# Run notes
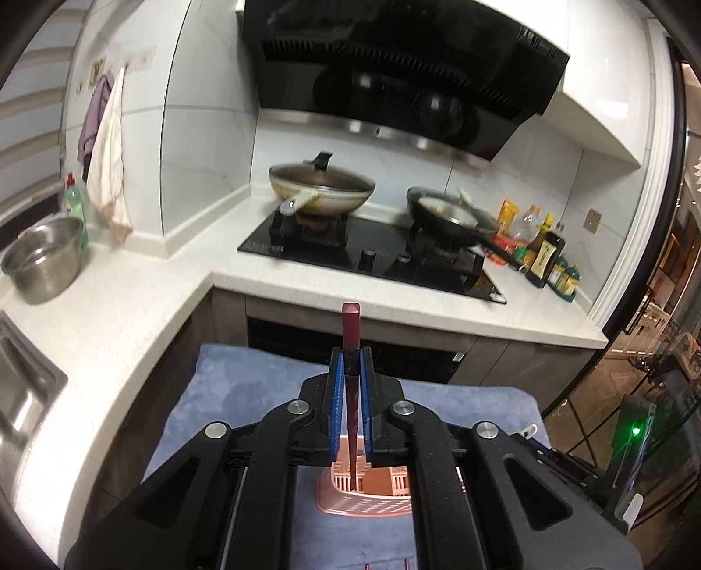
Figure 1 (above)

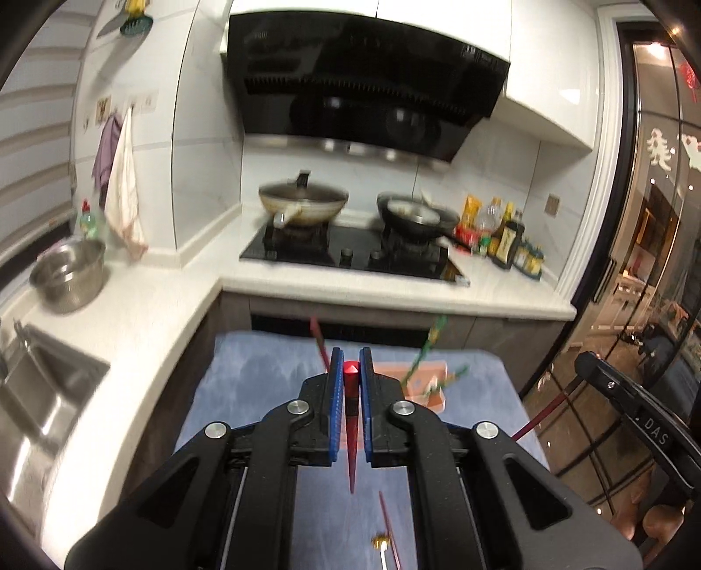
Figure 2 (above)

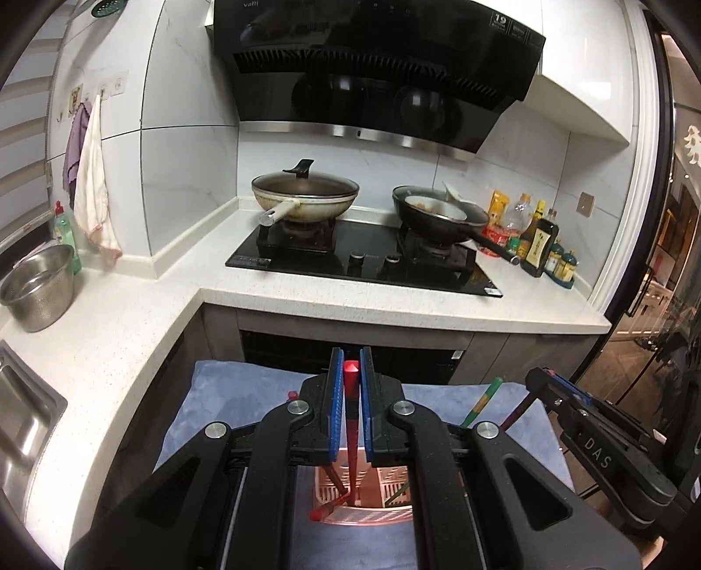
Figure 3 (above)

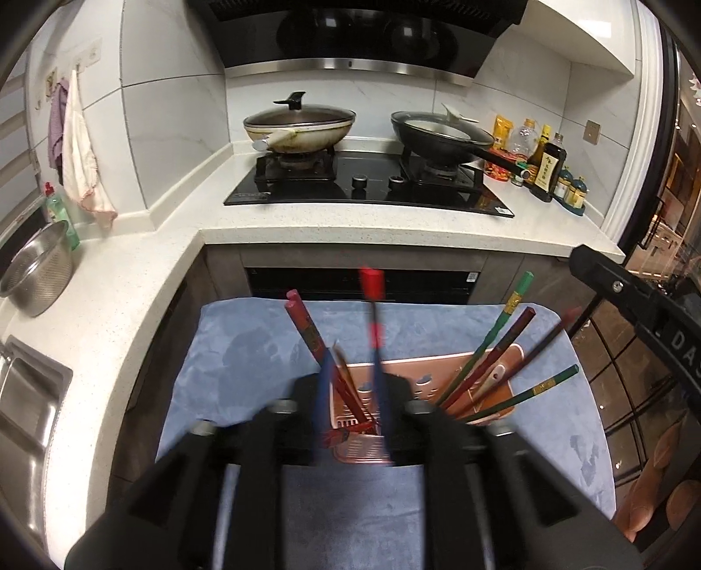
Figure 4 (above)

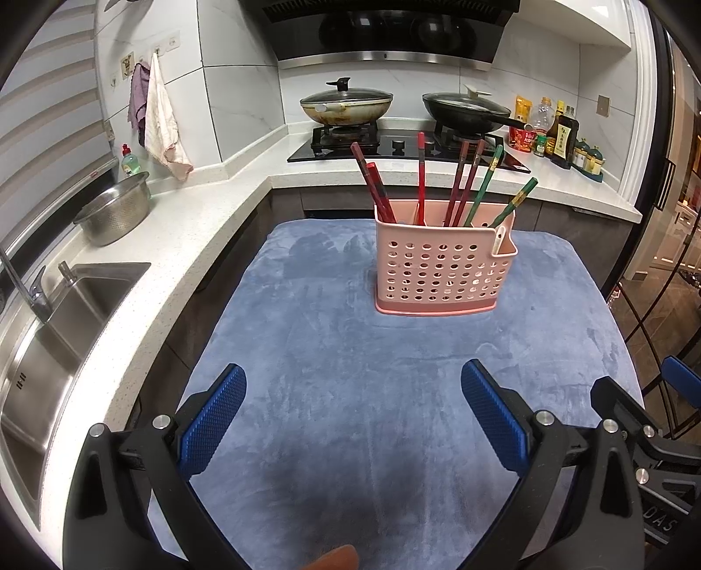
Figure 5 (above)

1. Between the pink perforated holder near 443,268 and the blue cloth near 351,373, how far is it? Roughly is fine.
The distance is about 17cm.
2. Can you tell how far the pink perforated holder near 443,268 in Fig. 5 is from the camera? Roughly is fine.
31cm.
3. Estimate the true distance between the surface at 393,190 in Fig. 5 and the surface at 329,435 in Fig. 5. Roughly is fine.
About 60cm apart.
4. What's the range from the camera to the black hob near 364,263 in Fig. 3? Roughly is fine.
About 73cm from the camera.
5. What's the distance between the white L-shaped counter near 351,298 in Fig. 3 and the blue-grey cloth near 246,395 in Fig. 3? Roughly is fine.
30cm or so.
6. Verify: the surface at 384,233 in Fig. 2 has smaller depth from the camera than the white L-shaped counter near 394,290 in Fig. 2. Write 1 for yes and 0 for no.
0
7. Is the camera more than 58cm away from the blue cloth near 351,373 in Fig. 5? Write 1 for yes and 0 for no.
0
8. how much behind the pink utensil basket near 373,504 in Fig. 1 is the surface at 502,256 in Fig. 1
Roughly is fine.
37cm, approximately.
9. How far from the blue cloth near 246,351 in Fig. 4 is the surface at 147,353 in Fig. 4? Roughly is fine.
Around 18cm.
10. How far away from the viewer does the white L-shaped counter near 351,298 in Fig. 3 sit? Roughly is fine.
Somewhere near 59cm.
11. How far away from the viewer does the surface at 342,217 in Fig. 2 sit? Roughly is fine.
I'd estimate 120cm.
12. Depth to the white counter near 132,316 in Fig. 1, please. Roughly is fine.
Depth: 37cm.
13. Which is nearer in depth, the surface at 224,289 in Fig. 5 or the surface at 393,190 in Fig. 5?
Pretty sure it's the surface at 224,289 in Fig. 5.
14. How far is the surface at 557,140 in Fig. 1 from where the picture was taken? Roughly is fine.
About 82cm.
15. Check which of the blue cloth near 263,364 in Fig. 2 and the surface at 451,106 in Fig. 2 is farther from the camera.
Looks like the surface at 451,106 in Fig. 2.
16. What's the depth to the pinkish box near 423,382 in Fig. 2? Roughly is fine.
The depth is 41cm.
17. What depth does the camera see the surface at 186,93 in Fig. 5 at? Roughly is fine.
About 50cm from the camera.
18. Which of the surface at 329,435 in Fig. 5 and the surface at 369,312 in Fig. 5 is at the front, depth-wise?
The surface at 329,435 in Fig. 5, by the look of it.
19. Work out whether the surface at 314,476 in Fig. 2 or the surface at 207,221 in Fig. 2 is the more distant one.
Looks like the surface at 207,221 in Fig. 2.
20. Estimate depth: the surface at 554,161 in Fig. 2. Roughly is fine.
I'd estimate 94cm.
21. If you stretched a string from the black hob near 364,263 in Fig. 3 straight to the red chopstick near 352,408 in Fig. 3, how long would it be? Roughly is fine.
Just about 63cm.
